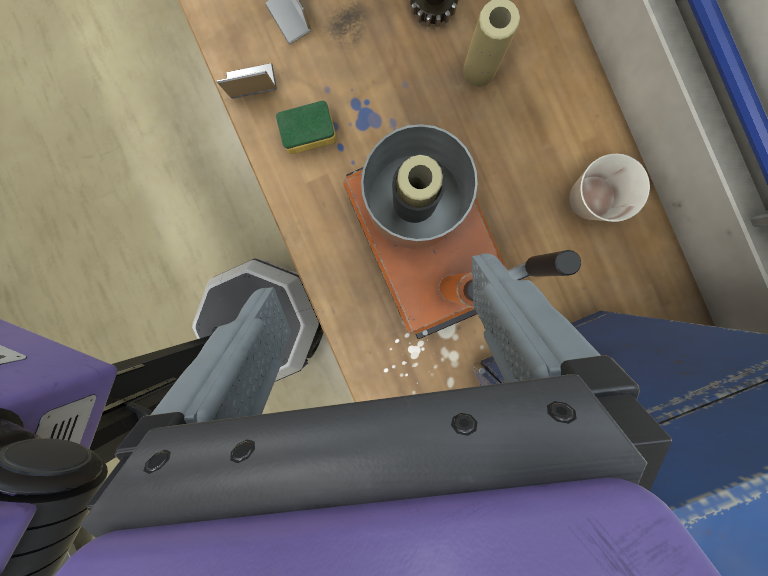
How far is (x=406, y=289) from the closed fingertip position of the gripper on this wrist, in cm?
37.8

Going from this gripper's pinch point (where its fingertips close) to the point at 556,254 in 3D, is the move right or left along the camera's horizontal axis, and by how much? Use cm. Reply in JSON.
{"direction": "right", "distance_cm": 16.6}

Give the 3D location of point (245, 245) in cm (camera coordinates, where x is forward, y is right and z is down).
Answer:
(146.3, -65.7, -20.1)

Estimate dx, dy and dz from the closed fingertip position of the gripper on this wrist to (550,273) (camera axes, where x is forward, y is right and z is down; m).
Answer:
(0.152, 0.169, -0.018)

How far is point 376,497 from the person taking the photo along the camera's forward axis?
50 mm

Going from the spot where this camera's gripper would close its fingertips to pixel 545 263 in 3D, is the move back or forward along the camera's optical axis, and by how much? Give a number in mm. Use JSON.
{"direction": "forward", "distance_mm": 152}

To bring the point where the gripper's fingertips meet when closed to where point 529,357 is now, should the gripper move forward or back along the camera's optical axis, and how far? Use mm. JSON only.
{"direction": "back", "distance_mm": 69}

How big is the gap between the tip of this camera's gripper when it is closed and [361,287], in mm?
431

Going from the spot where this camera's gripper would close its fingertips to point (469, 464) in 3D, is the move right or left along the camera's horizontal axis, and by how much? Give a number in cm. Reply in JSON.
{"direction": "right", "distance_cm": 1.8}

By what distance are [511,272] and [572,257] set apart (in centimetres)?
7.7

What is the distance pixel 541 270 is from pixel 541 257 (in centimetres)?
1.4

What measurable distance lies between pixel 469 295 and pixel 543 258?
0.279 feet

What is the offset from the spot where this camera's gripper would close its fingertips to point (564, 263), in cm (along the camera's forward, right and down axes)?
(13.2, 17.1, -2.7)

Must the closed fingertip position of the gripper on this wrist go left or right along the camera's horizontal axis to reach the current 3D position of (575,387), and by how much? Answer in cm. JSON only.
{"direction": "right", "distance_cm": 4.2}

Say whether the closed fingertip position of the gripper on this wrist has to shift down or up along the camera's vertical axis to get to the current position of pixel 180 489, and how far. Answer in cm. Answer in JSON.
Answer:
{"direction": "down", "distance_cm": 3.2}

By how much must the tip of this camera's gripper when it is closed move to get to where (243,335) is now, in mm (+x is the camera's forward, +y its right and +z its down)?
(-37, -49, 14)

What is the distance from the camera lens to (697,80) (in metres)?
0.446

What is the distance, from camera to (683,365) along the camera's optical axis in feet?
1.044

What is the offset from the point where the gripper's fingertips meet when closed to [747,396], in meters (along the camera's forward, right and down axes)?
(0.095, 0.297, 0.083)

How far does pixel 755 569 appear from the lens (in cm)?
18.5
